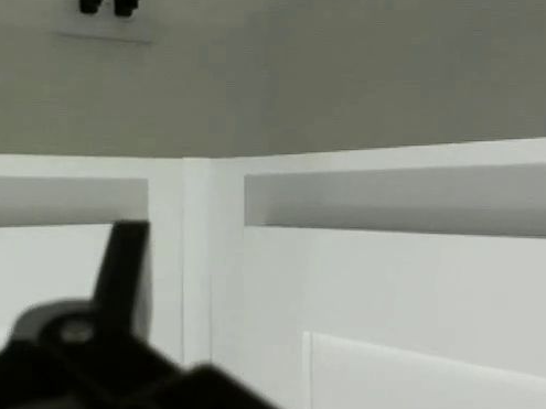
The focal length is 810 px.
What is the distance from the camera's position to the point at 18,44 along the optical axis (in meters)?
0.760

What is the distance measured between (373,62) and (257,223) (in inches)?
14.87

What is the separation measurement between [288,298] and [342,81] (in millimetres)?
430

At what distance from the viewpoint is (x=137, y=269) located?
0.135 m

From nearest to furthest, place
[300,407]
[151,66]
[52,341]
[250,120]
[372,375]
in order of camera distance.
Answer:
[52,341] → [372,375] → [300,407] → [151,66] → [250,120]

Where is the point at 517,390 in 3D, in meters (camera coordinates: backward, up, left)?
(-0.369, -0.081, -0.107)

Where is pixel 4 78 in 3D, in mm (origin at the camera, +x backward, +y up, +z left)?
(-753, 120, 257)

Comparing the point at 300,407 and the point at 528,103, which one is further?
the point at 528,103

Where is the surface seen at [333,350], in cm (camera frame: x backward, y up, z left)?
(-45.2, -8.0, -3.3)

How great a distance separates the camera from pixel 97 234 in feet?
1.572

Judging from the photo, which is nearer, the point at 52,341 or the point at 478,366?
the point at 52,341

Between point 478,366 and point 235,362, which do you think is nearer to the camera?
point 478,366

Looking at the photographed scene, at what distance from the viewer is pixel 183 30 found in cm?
87.7

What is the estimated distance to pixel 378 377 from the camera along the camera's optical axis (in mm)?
429

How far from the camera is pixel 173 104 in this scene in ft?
2.862

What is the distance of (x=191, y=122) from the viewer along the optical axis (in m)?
0.888

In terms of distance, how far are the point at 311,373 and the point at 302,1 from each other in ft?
1.778

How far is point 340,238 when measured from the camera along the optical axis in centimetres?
44.4

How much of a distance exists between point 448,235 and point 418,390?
7.9cm

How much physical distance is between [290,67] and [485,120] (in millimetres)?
261

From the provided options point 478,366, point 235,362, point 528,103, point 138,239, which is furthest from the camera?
point 528,103

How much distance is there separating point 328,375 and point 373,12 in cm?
47.7

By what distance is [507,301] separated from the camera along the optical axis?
0.373 meters
